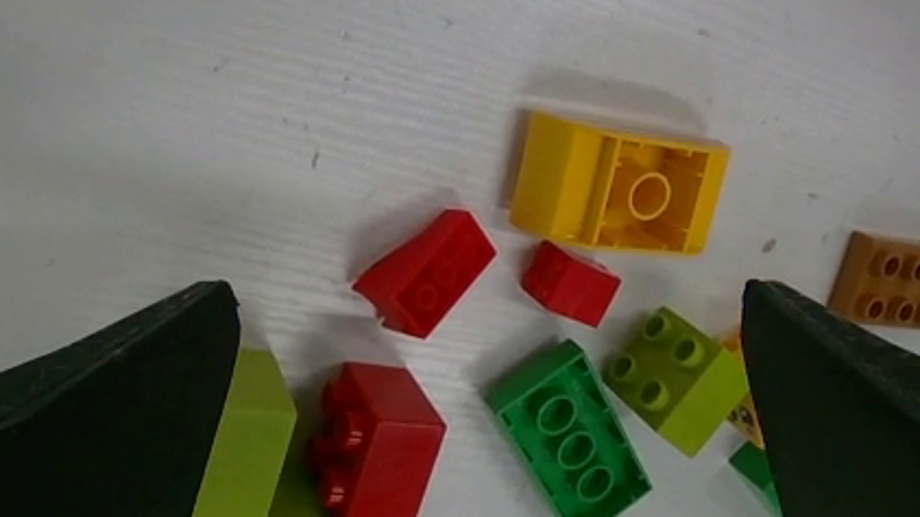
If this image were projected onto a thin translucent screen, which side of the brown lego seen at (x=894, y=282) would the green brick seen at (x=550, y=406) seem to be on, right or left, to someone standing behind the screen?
right
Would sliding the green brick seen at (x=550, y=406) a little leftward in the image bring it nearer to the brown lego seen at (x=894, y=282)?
no
